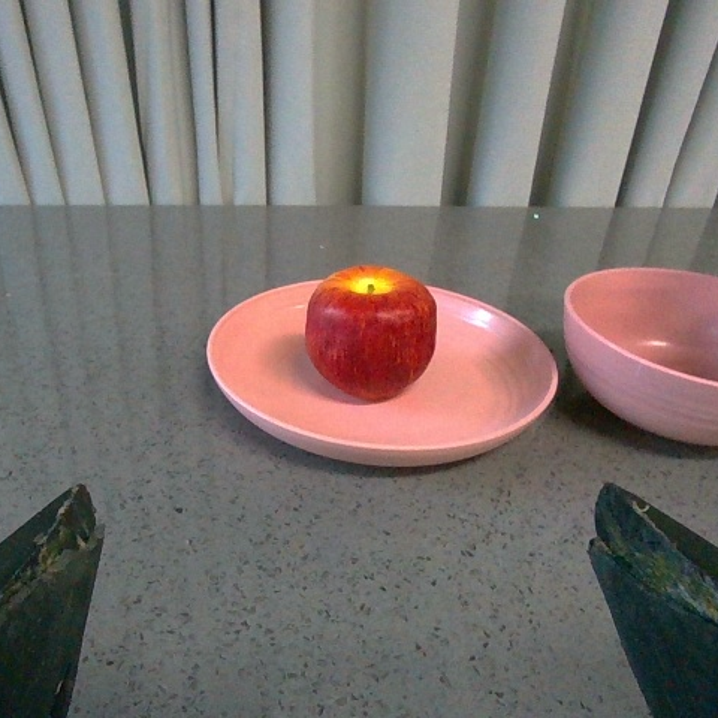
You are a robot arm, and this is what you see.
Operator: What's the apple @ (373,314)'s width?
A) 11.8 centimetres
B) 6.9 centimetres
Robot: B
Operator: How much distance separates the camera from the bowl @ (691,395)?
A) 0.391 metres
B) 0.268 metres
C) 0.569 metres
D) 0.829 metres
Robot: B
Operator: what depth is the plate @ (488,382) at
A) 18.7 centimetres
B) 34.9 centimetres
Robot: B
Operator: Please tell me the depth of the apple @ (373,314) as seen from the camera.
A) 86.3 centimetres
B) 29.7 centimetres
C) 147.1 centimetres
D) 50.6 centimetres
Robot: B
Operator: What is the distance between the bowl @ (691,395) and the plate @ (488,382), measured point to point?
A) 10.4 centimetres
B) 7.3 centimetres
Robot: A
